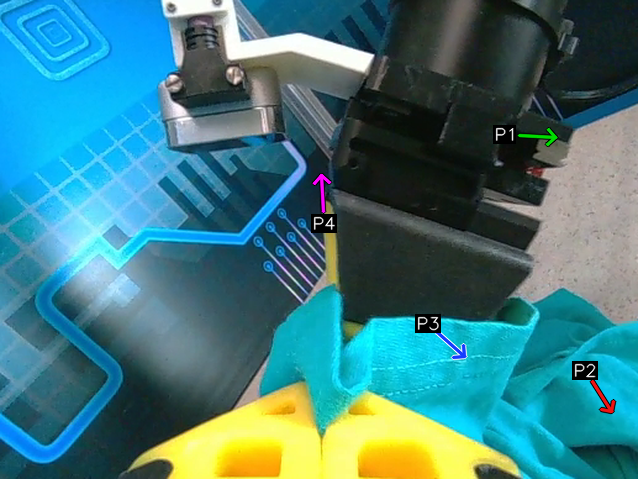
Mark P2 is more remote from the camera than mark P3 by four inches.
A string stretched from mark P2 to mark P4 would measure twenty-eight inches.
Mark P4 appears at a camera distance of thirty-five inches.
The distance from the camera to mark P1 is five inches.
